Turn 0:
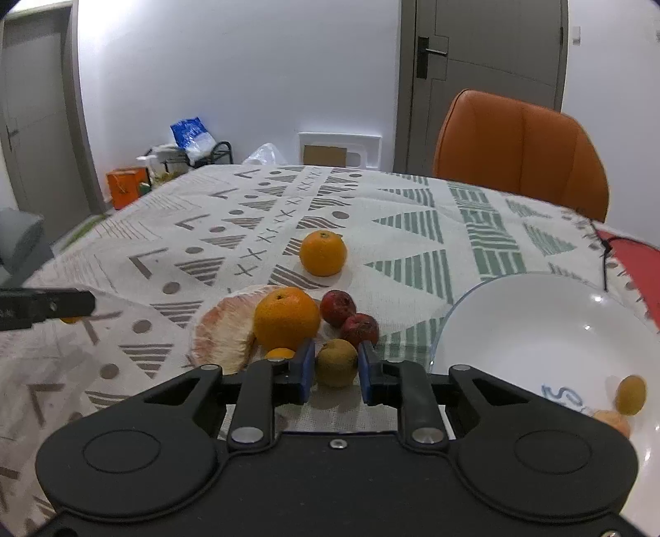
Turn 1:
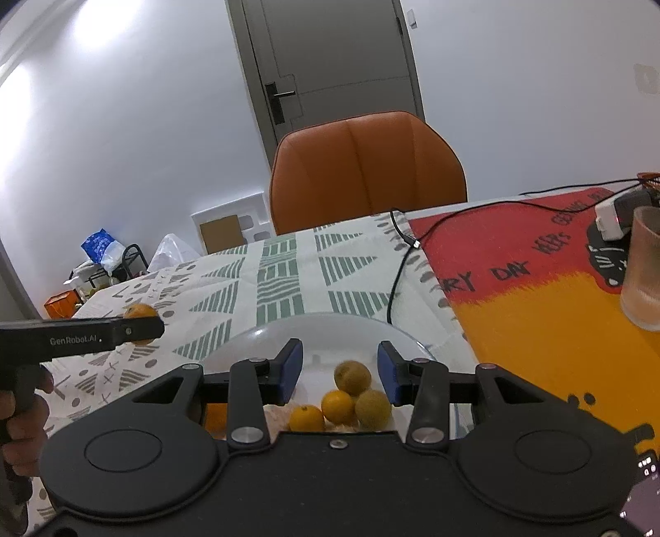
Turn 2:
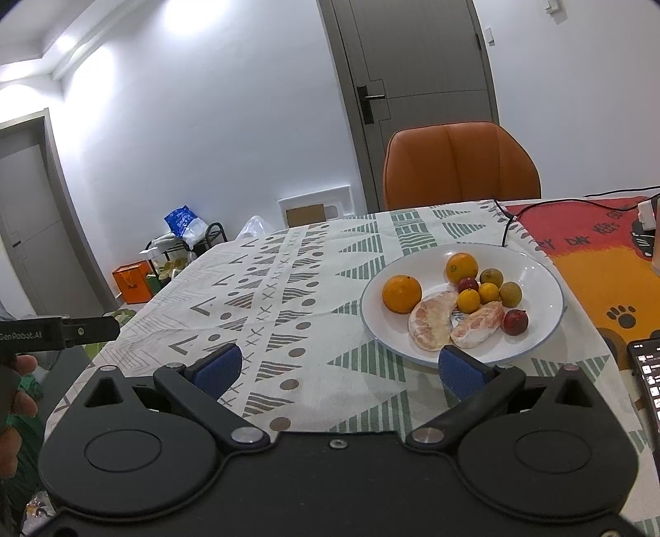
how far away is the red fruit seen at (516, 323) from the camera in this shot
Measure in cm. 24.9 cm.
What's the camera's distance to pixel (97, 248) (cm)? 216.7 cm.
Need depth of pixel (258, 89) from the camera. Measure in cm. 156.6 cm.
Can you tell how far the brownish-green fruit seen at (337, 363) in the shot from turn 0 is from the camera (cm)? 12.9 cm.
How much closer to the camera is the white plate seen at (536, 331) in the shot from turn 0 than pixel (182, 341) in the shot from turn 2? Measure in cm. 19.8 cm.
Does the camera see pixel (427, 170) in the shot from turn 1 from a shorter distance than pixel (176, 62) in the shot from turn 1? Yes.
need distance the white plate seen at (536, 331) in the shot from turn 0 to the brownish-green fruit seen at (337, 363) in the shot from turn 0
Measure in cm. 14.8 cm.
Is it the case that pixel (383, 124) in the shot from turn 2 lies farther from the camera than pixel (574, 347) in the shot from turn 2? Yes.
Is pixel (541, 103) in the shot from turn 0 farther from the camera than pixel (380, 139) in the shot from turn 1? Yes.
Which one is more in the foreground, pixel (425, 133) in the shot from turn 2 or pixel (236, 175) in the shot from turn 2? Pixel (425, 133) in the shot from turn 2.
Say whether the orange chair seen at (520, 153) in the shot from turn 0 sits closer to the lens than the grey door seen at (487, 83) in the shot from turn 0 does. Yes.
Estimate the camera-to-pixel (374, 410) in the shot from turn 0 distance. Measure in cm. 15.5 cm.
